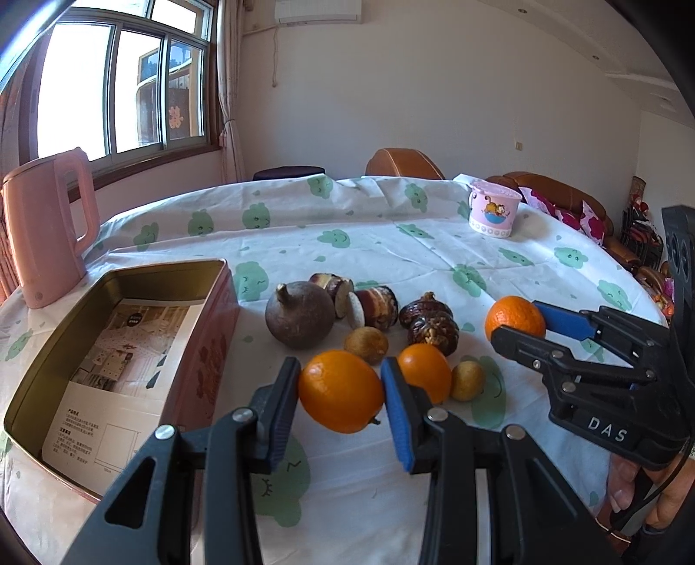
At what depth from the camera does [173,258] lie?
0.299 m

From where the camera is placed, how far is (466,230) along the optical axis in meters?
0.421

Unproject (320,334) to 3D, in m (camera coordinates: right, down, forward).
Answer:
(-0.013, 0.025, 0.179)

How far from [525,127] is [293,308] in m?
3.172

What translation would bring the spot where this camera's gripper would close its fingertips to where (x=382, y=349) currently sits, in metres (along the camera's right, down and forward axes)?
(0.027, -0.001, 0.038)

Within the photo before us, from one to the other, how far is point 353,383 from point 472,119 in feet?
9.301

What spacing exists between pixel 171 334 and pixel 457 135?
2.752m

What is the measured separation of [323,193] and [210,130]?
6.871 feet

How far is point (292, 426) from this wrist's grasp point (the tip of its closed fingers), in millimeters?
48

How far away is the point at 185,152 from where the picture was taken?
1443 millimetres

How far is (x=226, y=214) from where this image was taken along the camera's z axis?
1.226 feet

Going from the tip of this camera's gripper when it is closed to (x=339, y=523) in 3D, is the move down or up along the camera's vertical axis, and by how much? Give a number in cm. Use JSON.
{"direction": "down", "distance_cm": 7.1}

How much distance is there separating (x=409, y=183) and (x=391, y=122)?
6.944ft

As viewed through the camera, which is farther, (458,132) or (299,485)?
(458,132)

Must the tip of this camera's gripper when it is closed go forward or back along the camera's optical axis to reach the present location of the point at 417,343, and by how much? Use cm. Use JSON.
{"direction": "forward", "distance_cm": 3.2}

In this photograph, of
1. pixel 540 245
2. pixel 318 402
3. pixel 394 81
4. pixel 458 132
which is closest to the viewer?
pixel 318 402

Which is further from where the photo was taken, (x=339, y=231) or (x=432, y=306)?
(x=339, y=231)

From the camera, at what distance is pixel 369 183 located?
17.74 inches

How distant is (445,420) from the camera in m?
0.073

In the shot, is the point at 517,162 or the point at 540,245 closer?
the point at 540,245

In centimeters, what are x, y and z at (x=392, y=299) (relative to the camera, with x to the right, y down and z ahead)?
(3.9, 0.1, 19.5)

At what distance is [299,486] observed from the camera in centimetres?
10.7

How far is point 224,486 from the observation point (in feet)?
0.154

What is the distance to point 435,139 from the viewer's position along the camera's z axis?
2.086 meters

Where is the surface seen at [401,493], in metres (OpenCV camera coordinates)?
(0.031, 0.098, 0.104)

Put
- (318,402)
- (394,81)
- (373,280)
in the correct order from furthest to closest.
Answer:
(394,81)
(373,280)
(318,402)

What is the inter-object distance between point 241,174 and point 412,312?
2.380m
